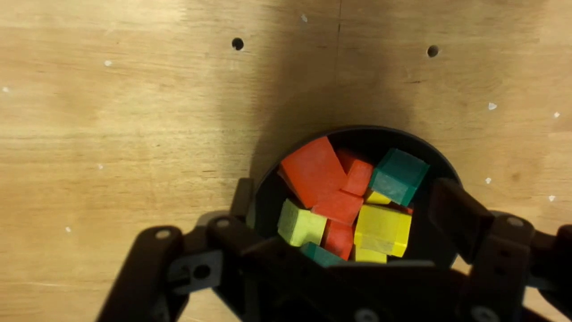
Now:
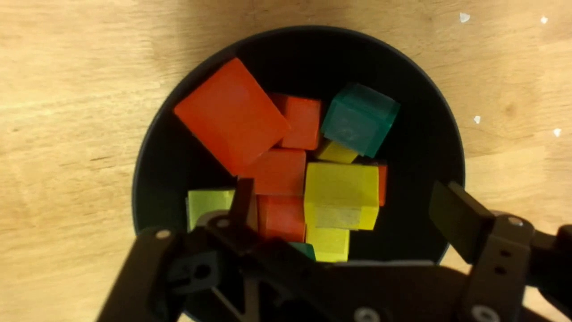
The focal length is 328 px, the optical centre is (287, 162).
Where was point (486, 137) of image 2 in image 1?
[493, 194]
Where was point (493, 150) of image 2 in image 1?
[496, 204]
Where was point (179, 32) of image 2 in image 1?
[279, 94]
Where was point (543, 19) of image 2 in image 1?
[556, 114]
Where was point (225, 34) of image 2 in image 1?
[310, 99]
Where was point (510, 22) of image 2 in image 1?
[528, 113]
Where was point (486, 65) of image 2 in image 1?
[502, 142]
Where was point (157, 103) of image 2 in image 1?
[254, 140]
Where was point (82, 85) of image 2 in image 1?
[207, 122]
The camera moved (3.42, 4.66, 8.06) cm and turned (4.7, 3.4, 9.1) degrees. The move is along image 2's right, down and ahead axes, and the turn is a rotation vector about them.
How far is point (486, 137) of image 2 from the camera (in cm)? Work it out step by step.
In image 1: (493, 194)
Lens distortion: small
With the camera's turn undone = (493, 194) rotated by (-4.7, -3.4, -9.1) degrees = (473, 189)
Shift in y = 189 - 137 = 52 px
Pixels from centre = 189 - 162 = 27 px
Depth = (focal length * move down - pixels from centre * move ahead) / shift = (328 * 4.66 - 27 * 8.06) / 52 = (1528.48 - 217.62) / 52 = 1310.86 / 52 = 25.2 cm
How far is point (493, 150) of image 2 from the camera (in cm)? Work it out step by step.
In image 1: (496, 204)
Lens distortion: small
With the camera's turn undone = (496, 204) rotated by (-4.7, -3.4, -9.1) degrees = (477, 198)
Shift in y = 198 - 150 = 48 px
Pixels from centre = 198 - 162 = 36 px
Depth = (focal length * move down - pixels from centre * move ahead) / shift = (328 * 4.66 - 36 * 8.06) / 48 = (1528.48 - 290.16) / 48 = 1238.32 / 48 = 25.8 cm
